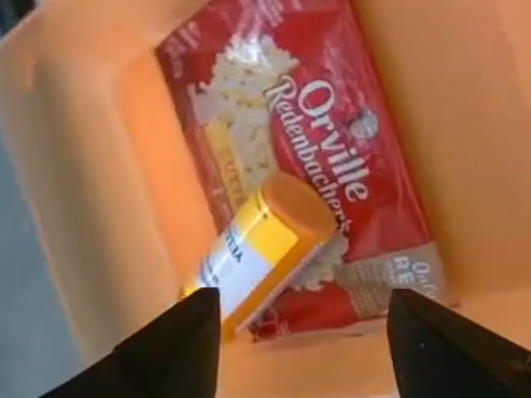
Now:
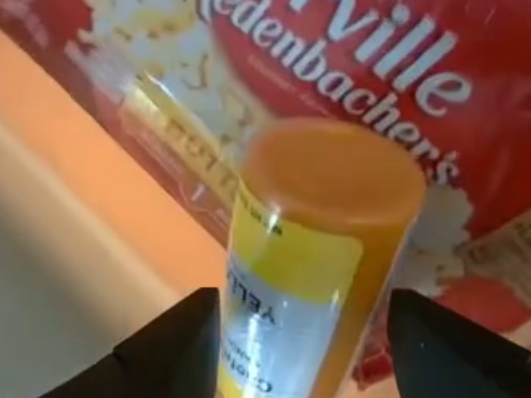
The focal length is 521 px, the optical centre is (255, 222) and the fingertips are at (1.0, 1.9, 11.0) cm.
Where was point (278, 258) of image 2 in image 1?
[258, 230]
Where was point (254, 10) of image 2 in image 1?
[293, 118]
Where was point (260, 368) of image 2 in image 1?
[219, 277]
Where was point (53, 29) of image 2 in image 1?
[186, 73]
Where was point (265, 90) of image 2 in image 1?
[280, 155]
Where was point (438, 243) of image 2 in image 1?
[327, 260]
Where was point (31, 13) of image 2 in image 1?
[179, 59]
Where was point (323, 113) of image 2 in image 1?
[301, 178]
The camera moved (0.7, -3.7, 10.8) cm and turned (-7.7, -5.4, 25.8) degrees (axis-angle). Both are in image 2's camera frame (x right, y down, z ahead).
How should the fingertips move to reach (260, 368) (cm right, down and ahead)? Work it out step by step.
Same point in image 1: (219, 277)
Lens distortion: small
Without the rotation = (219, 277) rotated by (7.7, 5.4, -25.8) degrees = (279, 208)
Disparity in y = 208 - 368 = -160 px
Pixels from centre = 208 - 222 = -14 px
Depth = (focal length * move down - pixels from centre * move ahead) / disparity = (521 * (-3.7) - (-14) * 10.8) / (-160) = (-1927.7 - (-151.2)) / (-160) = -1776.5 / (-160) = 11.1 cm
Right of the camera = (x - centre x) * depth / focal length = (260 - 255) * 11.1 / 521 = 0.1 cm
Down from the camera = (y - centre y) * depth / focal length = (368 - 222) * 11.1 / 521 = 3.1 cm
Offset = (right, down, depth) - fingertips = (0.1, 3.1, 11.1) - (1.0, 1.9, 11.0) = (-0.9, 1.2, 0.1) cm
If I closed now, would that point be between the fingertips? maybe
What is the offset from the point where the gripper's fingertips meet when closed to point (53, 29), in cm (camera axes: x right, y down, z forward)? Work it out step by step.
Same point in image 1: (186, 73)
Lens distortion: small
Without the rotation = (186, 73) rotated by (7.7, 5.4, -25.8) degrees = (157, 35)
Disparity in x = 157 - 53 = 104 px
Pixels from centre = 157 - 255 = -98 px
Depth = (focal length * move right - pixels from centre * move ahead) / disparity = (521 * 0.7 - (-98) * 10.8) / 104 = (364.7 - (-1058.4)) / 104 = 1423.1 / 104 = 13.7 cm
Right of the camera = (x - centre x) * depth / focal length = (53 - 255) * 13.7 / 521 = -5.3 cm
Down from the camera = (y - centre y) * depth / focal length = (29 - 222) * 13.7 / 521 = -5.1 cm
Offset = (right, down, depth) - fingertips = (-5.3, -5.1, 13.7) - (1.0, 1.9, 11.0) = (-6.3, -7.0, 2.7) cm
If I closed now, would that point be between the fingertips? no
